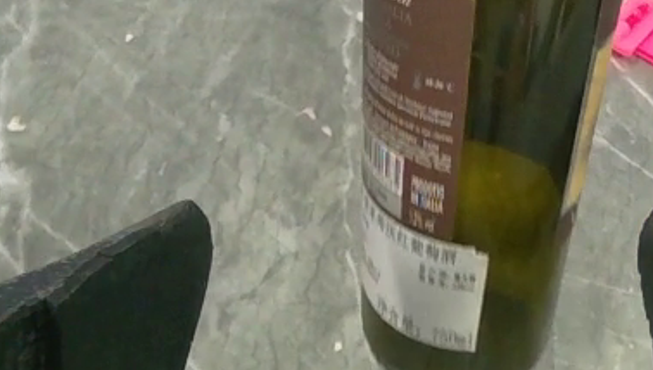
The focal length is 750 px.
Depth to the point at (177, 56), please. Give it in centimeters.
Estimated at 43.3 cm.
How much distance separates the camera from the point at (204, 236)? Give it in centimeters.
The camera is 15.7 cm from the point at (204, 236).
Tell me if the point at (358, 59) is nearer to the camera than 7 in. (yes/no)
no
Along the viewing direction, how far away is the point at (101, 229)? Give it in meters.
The camera is 0.375 m from the point at (101, 229).
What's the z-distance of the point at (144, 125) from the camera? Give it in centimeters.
Its depth is about 40.8 cm.
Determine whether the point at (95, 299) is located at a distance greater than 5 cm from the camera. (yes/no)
yes
